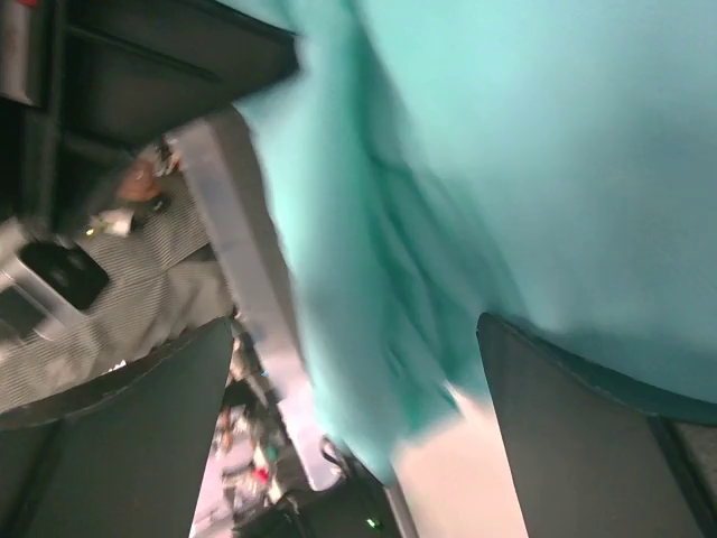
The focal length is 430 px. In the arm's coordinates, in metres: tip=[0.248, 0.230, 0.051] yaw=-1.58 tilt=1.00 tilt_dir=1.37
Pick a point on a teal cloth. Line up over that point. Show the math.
Teal cloth: at (506, 157)
Where the gripper would land: (427, 286)
Offset right in the picture ~ 0.016 m
Offset up in the picture ~ 0.057 m
Picture right, in the arm's axes = (cos(yaw), sin(yaw)) = (cos(-1.58), sin(-1.58)) = (-0.009, -1.000)
Picture up, in the arm's axes = (-sin(yaw), cos(yaw)) = (1.000, -0.009)
Move = offset right * picture right + offset up * picture up = 0.016 * (-0.009, -1.000) + 0.057 * (1.000, -0.009) = (0.057, -0.017) m
Target = tip + move = (0.248, 0.230) + (0.057, -0.017) = (0.305, 0.213) m
Length of the move = sqrt(0.057**2 + (-0.017)**2) = 0.059 m
Lined up before the move (within 0.02 m)? 0.059 >= 0.02, so no
